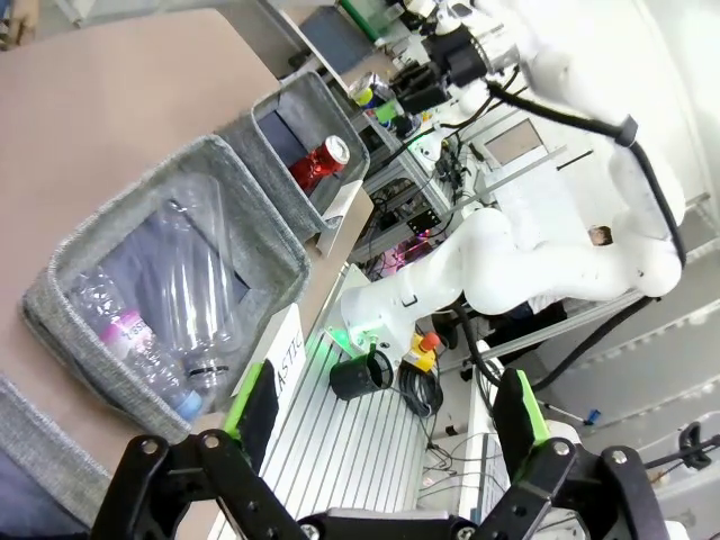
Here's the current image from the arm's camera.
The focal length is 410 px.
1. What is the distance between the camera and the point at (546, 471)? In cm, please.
8.6 centimetres
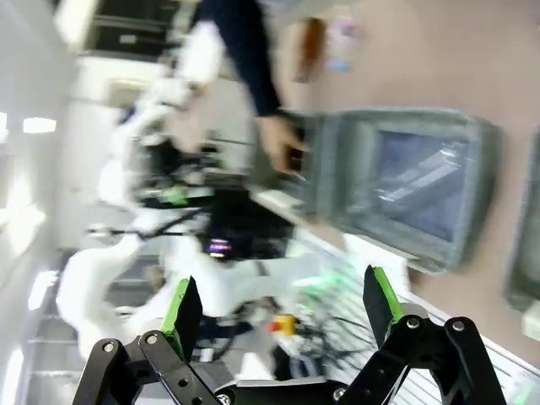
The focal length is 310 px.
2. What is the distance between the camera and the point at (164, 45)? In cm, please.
481.3 centimetres
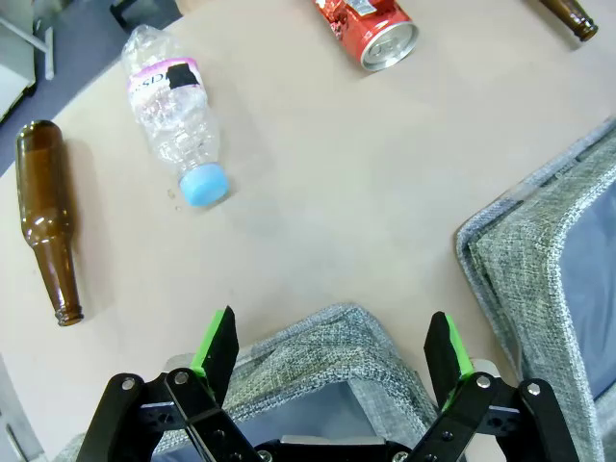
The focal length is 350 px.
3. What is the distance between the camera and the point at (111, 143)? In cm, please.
28.2 centimetres
